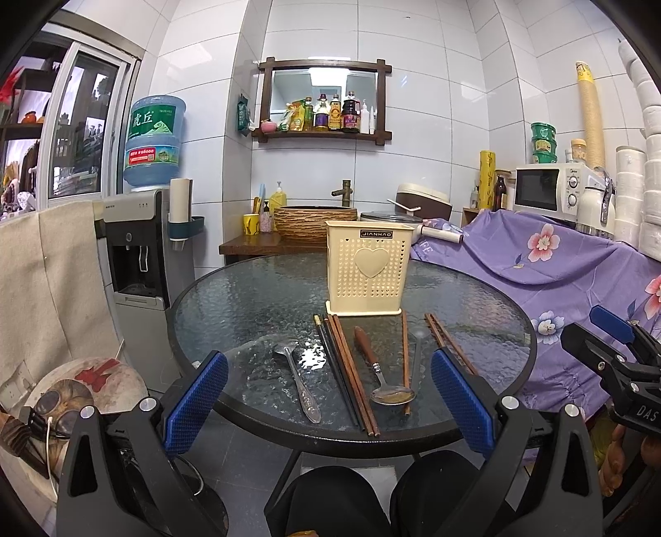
The real-world width of the upright cream holder is close to 134 mm.
From where the picture was taken, the upright cream holder is about 410 mm away.
